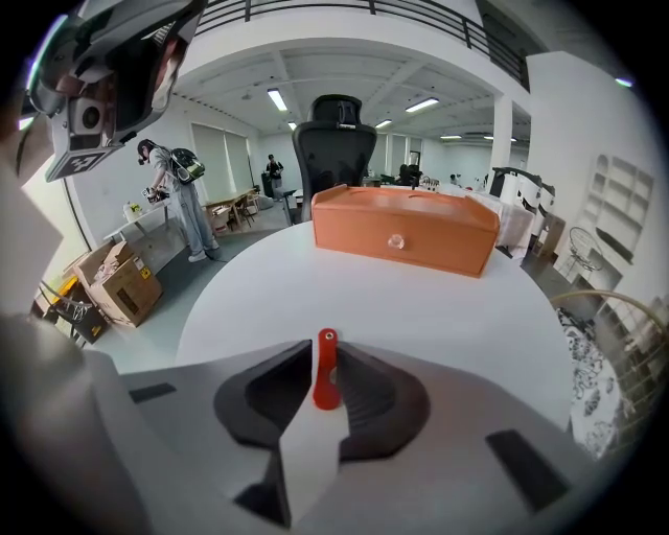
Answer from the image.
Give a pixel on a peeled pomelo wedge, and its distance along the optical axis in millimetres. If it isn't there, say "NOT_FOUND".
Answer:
NOT_FOUND
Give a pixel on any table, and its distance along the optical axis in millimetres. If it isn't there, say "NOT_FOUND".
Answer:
(418, 304), 139mm
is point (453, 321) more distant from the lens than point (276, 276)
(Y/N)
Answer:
N
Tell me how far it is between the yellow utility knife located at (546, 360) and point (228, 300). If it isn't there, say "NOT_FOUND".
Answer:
NOT_FOUND
